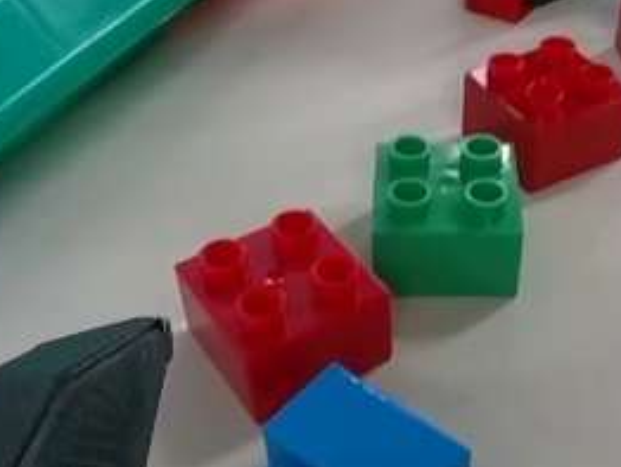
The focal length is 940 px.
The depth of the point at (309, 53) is 0.285 m.
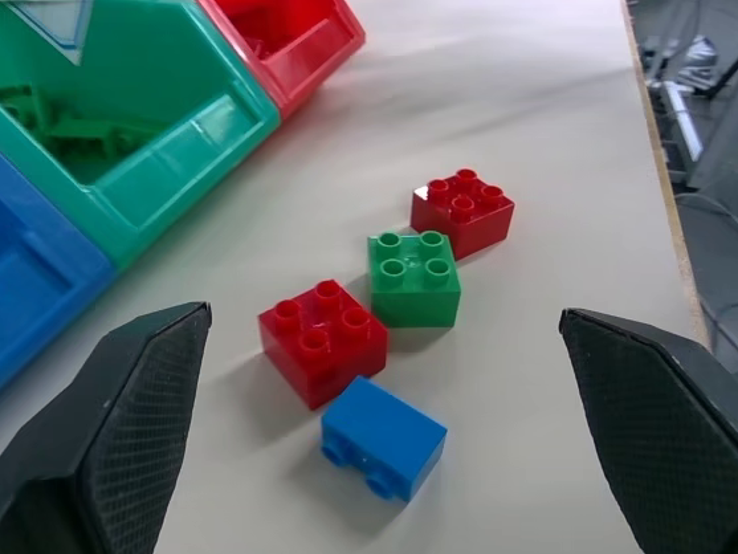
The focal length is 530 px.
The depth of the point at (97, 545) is 0.059 m.
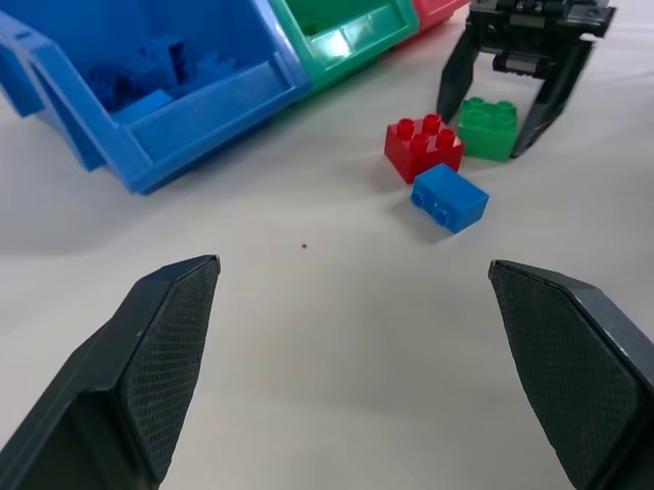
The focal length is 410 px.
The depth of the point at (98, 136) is 0.175 m.
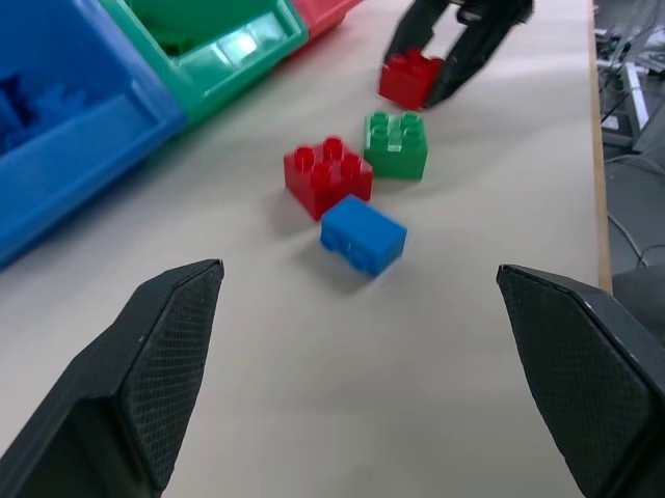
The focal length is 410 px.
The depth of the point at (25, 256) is 0.179 m.
